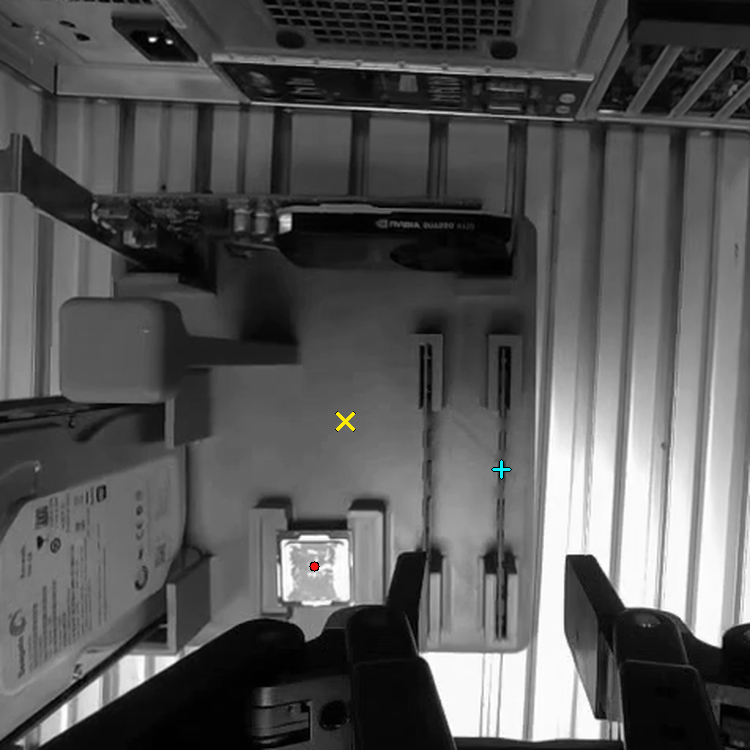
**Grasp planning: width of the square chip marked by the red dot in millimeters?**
34mm

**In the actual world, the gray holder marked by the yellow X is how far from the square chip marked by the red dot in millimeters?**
70mm

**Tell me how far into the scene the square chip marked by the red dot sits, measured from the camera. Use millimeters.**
296mm

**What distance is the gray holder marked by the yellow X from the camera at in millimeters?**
304mm

